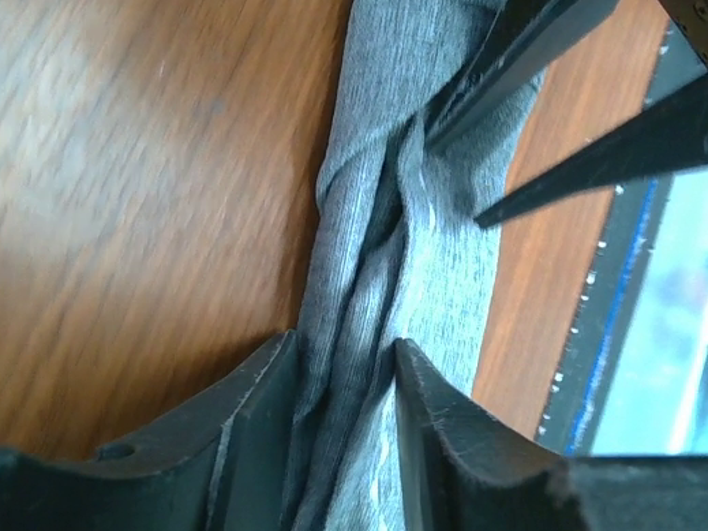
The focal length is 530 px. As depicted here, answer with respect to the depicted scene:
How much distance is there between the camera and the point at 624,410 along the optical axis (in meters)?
0.460

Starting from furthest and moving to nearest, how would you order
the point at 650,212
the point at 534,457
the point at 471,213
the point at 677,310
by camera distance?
1. the point at 677,310
2. the point at 650,212
3. the point at 471,213
4. the point at 534,457

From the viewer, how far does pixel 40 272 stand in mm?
103

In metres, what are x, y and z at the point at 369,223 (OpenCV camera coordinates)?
(0.004, -0.012, 0.149)

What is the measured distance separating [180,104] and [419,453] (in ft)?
0.287

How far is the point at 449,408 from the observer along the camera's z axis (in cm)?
9.3

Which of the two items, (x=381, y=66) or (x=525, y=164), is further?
(x=525, y=164)

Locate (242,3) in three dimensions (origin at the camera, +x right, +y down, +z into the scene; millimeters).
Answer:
(-26, -61, 123)

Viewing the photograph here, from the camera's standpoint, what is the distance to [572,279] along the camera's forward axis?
321 mm

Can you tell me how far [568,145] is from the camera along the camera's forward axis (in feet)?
0.913

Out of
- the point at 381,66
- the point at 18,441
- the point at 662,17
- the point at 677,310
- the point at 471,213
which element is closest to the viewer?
the point at 18,441

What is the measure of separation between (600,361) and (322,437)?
0.305 m

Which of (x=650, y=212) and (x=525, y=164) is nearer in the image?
(x=525, y=164)

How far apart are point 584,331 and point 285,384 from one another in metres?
0.275

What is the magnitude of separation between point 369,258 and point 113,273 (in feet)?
0.213

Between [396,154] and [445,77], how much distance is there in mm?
25

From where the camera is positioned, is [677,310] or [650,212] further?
[677,310]

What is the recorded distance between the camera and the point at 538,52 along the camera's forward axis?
139mm

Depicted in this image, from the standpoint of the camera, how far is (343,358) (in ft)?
0.470

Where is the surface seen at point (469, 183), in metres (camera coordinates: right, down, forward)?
(0.038, -0.027, 0.172)

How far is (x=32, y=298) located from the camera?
10.3 centimetres

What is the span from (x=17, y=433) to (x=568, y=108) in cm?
26.7

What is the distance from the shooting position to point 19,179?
9.8 centimetres
